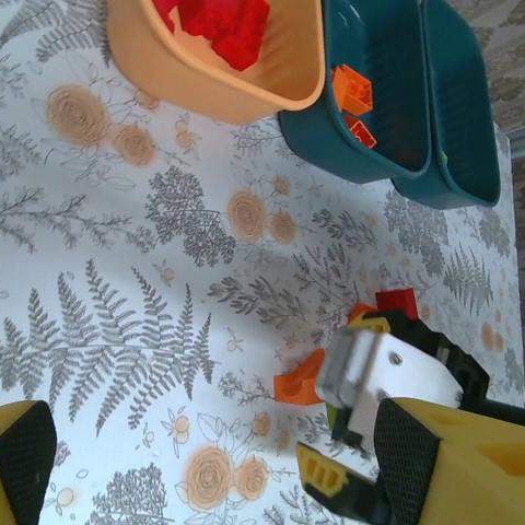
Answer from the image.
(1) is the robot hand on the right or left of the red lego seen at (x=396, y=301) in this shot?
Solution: Left.
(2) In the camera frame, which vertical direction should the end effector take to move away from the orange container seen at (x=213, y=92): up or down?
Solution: Down.
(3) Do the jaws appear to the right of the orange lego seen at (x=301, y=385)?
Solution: No.
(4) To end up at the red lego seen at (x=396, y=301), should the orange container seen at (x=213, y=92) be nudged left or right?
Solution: Right.
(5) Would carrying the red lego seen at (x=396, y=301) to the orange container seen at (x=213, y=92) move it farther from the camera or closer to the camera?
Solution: Closer.
